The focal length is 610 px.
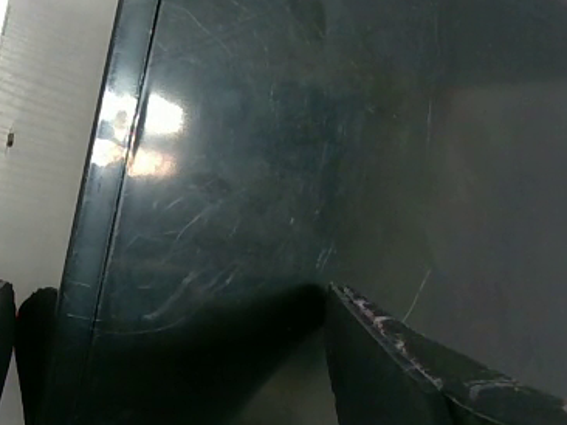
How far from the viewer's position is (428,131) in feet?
0.563

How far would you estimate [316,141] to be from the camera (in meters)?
0.151

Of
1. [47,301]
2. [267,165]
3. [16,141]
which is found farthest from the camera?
[16,141]

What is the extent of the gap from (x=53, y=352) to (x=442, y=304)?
110 mm

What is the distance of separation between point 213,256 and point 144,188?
22 millimetres

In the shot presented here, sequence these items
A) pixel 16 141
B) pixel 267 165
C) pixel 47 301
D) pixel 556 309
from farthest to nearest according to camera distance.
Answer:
pixel 556 309
pixel 16 141
pixel 267 165
pixel 47 301

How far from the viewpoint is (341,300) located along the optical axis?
0.135 meters

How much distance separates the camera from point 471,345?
0.615 ft

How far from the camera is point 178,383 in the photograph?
0.133 m

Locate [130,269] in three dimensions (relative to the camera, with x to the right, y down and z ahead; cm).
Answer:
(-3.2, 1.2, 12.5)

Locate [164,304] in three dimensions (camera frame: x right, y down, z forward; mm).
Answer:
(-26, 20, 130)

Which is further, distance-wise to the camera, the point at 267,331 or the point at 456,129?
the point at 456,129

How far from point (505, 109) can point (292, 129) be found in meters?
0.076

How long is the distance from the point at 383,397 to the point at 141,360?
0.052m

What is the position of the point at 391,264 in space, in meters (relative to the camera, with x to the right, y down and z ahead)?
(0.028, 0.014, 0.167)

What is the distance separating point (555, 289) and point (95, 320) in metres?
0.153

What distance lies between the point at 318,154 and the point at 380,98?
0.024m

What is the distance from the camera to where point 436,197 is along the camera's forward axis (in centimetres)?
17.5

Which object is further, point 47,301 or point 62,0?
point 62,0

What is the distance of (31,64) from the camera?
176 millimetres

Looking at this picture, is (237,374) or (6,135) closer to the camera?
(237,374)

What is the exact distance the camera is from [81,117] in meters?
0.127

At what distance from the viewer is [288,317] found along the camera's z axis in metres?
0.149
